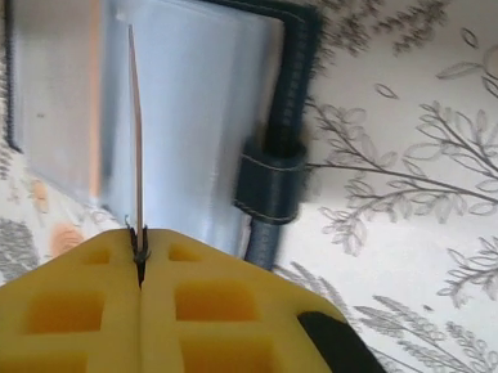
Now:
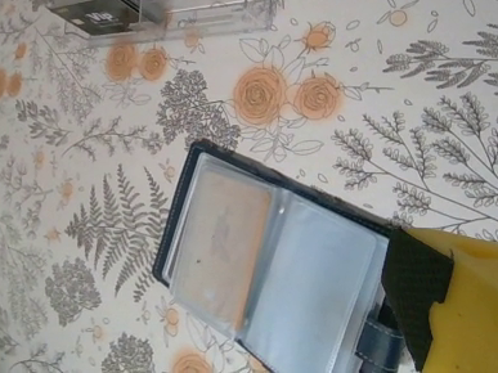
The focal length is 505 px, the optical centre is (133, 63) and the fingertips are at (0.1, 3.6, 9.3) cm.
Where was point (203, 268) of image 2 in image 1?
[47, 122]
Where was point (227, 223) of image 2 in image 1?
[60, 54]
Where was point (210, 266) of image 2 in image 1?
[53, 119]
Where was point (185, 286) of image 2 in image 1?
[35, 150]
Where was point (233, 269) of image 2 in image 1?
[78, 116]
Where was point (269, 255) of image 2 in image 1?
[115, 85]
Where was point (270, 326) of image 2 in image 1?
[136, 178]
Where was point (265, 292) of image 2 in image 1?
[121, 137]
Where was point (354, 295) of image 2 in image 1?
[220, 117]
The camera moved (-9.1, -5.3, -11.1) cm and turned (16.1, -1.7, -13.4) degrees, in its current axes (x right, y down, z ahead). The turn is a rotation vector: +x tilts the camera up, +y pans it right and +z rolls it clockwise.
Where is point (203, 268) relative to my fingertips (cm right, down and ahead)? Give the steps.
Match in image 1: (47, 122)
Lens distortion: small
With the camera's turn undone = (47, 122) rotated by (-16.1, 1.7, 13.4) degrees = (27, 251)
Shift in x = 27 - 203 = -176 px
Pixels from centre = 27 - 133 = -106 px
Depth = (focal length × move right - pixels from centre × move ahead) / shift = (505 × (-9.1) - (-106) × (-11.1)) / (-176) = (-4595.5 - 1176.6) / (-176) = -5772.1 / (-176) = 32.8 cm
Right of the camera = (x - centre x) × depth / focal length = (203 - 133) × 32.8 / 505 = 4.5 cm
Down from the camera = (y - centre y) × depth / focal length = (268 - 63) × 32.8 / 505 = 13.3 cm
Offset = (right, down, depth) - fingertips = (4.5, 13.3, 32.8) - (0.1, 3.6, 9.3) = (4.4, 9.7, 23.5) cm
Between the fingers? no
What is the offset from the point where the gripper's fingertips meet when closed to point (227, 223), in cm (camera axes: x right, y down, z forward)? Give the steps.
Match in image 1: (60, 54)
Lens distortion: small
With the camera's turn undone = (60, 54) rotated by (-16.1, 1.7, 13.4) degrees = (60, 182)
Shift in x = 60 - 227 = -167 px
Pixels from centre = 60 - 133 = -73 px
Depth = (focal length × move right - pixels from centre × move ahead) / shift = (505 × (-9.1) - (-73) × (-11.1)) / (-167) = (-4595.5 - 810.3) / (-167) = -5405.8 / (-167) = 32.4 cm
Right of the camera = (x - centre x) × depth / focal length = (227 - 133) × 32.4 / 505 = 6.0 cm
Down from the camera = (y - centre y) × depth / focal length = (223 - 63) × 32.4 / 505 = 10.3 cm
Offset = (right, down, depth) - fingertips = (6.0, 10.3, 32.4) - (0.1, 3.6, 9.3) = (5.9, 6.7, 23.1) cm
Between the fingers? no
